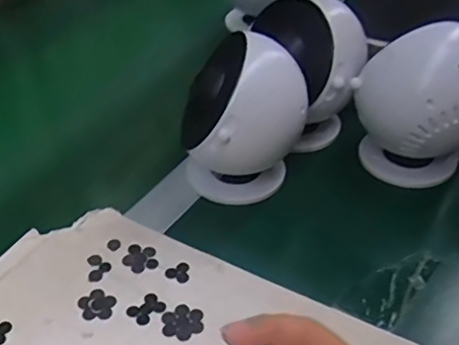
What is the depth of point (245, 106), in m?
0.43
